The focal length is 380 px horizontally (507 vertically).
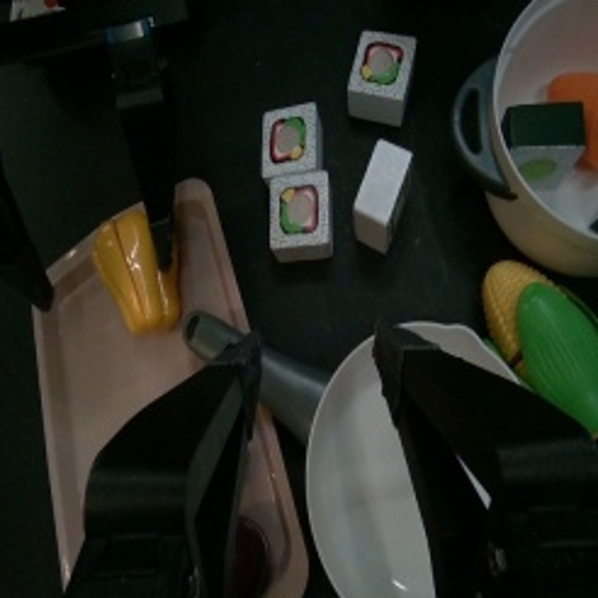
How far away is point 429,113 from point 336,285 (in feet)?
0.361

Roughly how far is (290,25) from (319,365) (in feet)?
0.662

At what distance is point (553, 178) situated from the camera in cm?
21.6

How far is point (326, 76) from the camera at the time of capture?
0.919 ft

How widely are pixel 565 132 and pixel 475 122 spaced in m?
0.046

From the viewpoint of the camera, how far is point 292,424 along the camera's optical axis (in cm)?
21.2

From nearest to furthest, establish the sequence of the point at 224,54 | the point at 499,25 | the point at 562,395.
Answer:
the point at 562,395 < the point at 499,25 < the point at 224,54

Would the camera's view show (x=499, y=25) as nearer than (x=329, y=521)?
No

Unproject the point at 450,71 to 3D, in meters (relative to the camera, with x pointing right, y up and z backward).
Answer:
(0.105, 0.118, -0.261)

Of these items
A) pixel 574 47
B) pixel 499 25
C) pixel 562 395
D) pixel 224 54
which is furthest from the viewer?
pixel 224 54

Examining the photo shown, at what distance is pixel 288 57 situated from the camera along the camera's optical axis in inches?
11.45

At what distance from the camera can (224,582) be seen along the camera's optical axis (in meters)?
0.103

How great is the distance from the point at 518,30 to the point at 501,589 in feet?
0.698

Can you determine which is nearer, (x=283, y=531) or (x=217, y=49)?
(x=283, y=531)

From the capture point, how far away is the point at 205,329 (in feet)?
0.780

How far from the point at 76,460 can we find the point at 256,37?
0.268m

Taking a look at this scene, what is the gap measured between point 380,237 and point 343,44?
12.9 centimetres

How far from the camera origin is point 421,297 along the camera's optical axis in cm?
23.3

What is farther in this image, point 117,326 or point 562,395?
point 117,326

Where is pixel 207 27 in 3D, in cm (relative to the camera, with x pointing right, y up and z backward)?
(-7.5, 16.7, -31.2)

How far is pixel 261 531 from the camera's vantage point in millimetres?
218

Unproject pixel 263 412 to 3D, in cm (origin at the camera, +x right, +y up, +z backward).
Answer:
(-2.1, -5.1, -22.9)

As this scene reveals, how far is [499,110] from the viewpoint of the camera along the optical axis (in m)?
0.212
